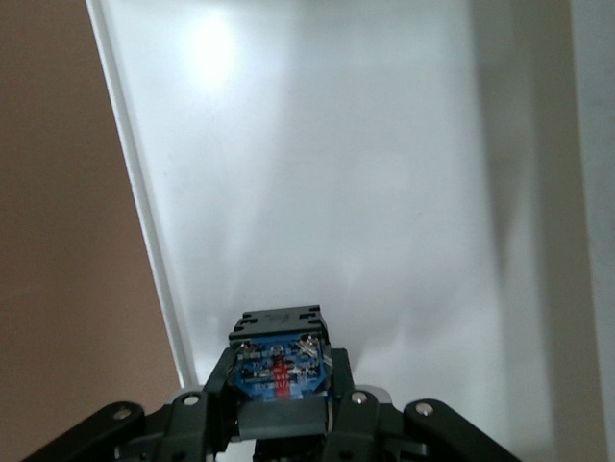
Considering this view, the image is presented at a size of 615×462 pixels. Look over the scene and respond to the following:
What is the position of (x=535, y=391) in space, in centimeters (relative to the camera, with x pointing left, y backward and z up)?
(-14.3, -23.3, -10.0)

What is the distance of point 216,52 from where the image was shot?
19.9 centimetres

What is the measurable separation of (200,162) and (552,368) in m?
0.248

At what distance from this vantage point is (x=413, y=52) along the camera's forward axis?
200 millimetres

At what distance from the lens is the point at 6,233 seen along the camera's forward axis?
28.5cm

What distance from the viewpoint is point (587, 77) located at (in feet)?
0.570

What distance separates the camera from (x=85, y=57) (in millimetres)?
275

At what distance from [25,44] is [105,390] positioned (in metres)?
0.274

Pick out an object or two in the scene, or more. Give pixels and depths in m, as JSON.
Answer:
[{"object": "red button", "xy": [281, 365], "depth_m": 0.131}]

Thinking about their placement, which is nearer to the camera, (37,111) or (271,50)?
(271,50)

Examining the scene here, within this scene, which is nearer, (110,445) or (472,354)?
(110,445)

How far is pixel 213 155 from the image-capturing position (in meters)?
0.206

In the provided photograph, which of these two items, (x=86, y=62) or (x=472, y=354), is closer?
(x=472, y=354)

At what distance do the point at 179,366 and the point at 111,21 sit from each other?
19.5 cm

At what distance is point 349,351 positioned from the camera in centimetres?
22.4

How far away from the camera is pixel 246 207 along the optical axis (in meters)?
0.210

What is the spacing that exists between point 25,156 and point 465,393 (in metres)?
0.354

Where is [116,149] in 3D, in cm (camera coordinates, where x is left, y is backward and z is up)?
(14.8, -28.3, 6.3)
